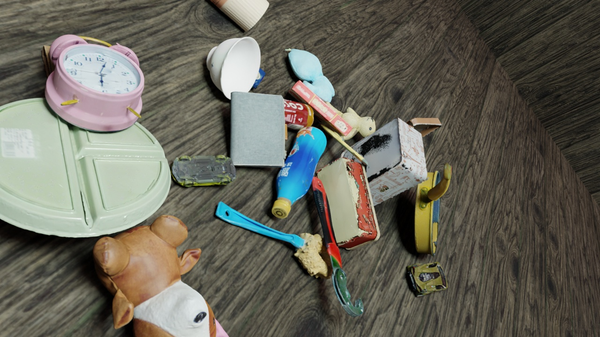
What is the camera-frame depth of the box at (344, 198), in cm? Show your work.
Edges: (336, 159), (361, 244)
Physical size parallel to the image plane ≈ 17.5 cm
Size in pixels = √((361 − 336)² + (244 − 159)²) = 89 px
Focal length ≈ 430 px
Distance = focal length × physical size / size in pixels = 430 × 17.5 / 89 = 84.6 cm
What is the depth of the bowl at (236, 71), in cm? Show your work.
Edges: (230, 38), (230, 99)
Physical size parallel to the image plane ≈ 11.3 cm
Size in pixels = 99 − 38 = 61 px
Distance = focal length × physical size / size in pixels = 430 × 11.3 / 61 = 79.7 cm
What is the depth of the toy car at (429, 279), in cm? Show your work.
Edges: (410, 284), (444, 275)
Physical size parallel to the image plane ≈ 8.1 cm
Size in pixels = √((444 − 410)² + (284 − 275)²) = 35 px
Distance = focal length × physical size / size in pixels = 430 × 8.1 / 35 = 99.5 cm
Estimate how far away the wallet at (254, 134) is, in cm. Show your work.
Edges: (258, 93), (258, 167)
Physical size parallel to the image plane ≈ 13.1 cm
Size in pixels = 167 − 93 = 74 px
Distance = focal length × physical size / size in pixels = 430 × 13.1 / 74 = 76.1 cm
